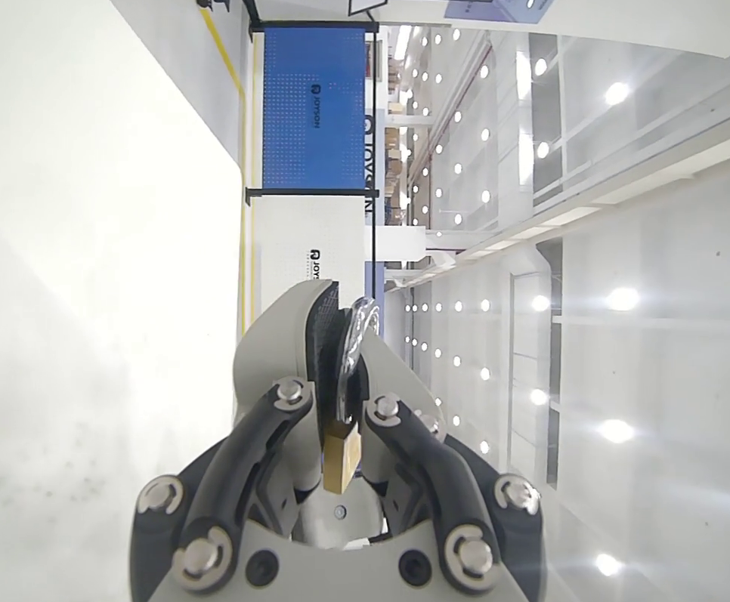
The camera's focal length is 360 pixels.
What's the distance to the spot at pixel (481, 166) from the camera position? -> I'd say 7.35 m.
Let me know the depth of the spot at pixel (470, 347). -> Somewhere near 8.34 m.
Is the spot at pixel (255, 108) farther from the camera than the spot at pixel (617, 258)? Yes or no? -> no
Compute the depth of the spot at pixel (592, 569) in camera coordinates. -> It's roughly 5.94 m from the lens.
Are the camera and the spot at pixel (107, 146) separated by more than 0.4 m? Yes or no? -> no
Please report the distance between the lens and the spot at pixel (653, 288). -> Looks like 5.35 m.
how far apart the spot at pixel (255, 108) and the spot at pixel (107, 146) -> Roughly 3.52 m.
